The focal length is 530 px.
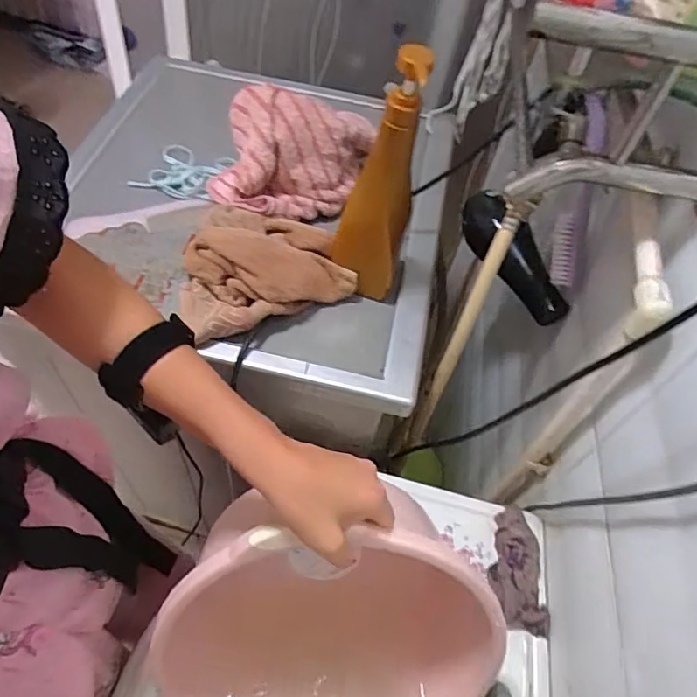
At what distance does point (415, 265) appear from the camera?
0.73 m

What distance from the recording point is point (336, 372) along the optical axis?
2.034 ft

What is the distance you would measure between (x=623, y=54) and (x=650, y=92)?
0.04 m

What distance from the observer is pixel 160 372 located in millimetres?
348

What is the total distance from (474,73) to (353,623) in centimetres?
90.8

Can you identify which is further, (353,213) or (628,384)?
(353,213)

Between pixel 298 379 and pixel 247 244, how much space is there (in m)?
0.18

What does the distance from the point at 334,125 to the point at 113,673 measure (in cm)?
70.8

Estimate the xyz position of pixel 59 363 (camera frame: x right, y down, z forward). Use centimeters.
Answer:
(-42.6, 2.3, 75.1)

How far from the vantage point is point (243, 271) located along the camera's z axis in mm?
636

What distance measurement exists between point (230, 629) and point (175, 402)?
385mm

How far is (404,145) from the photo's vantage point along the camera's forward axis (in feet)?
1.83

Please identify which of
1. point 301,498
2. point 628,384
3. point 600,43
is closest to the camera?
point 301,498

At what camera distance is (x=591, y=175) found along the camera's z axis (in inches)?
19.33

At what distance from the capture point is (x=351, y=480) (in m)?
0.37

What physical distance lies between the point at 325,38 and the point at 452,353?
0.91m

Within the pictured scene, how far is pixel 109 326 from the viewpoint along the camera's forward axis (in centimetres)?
35.5

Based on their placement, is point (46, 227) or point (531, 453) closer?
point (46, 227)

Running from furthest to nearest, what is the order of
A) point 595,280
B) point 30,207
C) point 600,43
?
1. point 595,280
2. point 600,43
3. point 30,207

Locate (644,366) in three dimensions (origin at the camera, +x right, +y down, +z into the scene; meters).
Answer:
(0.298, 0.020, 0.553)

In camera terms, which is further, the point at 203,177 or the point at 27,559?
the point at 203,177

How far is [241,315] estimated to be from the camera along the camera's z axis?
2.021 ft

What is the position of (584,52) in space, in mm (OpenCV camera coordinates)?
(177, -224, 418)
